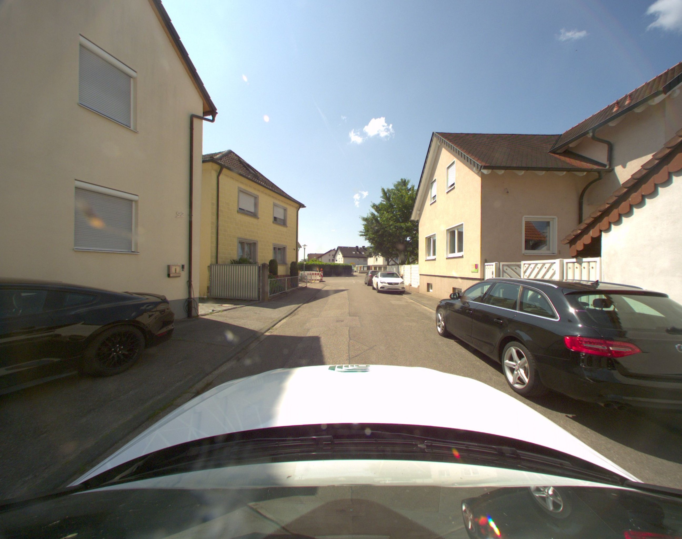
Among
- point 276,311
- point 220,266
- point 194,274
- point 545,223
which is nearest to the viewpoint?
point 194,274

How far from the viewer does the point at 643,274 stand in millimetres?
3796

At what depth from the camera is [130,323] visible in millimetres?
3785

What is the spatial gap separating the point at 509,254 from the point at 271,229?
1406cm

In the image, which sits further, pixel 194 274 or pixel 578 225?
pixel 194 274

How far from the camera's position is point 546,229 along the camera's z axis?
32.4ft

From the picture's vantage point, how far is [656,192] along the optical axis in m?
3.62

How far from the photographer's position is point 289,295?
1403 cm

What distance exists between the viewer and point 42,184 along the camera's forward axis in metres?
4.67

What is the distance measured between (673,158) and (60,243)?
32.8ft

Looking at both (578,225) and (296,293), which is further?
(296,293)

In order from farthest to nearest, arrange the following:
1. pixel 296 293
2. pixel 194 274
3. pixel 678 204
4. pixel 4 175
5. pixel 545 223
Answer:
pixel 296 293 > pixel 545 223 > pixel 194 274 > pixel 4 175 > pixel 678 204

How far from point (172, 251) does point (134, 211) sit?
1.26m

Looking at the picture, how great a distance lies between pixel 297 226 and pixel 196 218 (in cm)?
1350

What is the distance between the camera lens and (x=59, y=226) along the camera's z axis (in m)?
4.88

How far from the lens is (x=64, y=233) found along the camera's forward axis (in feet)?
16.3

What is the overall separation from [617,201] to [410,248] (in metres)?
25.0

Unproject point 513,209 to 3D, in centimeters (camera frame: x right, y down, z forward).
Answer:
(621, -216, 947)

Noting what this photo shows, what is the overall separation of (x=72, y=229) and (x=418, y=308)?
10.2 metres

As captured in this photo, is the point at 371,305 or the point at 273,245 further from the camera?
the point at 273,245

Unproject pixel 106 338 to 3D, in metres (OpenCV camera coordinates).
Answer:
(-3.28, 0.96, 3.50)

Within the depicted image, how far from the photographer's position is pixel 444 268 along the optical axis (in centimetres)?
1279

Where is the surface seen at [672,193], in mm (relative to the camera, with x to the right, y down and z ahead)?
(4400, -988, 3435)
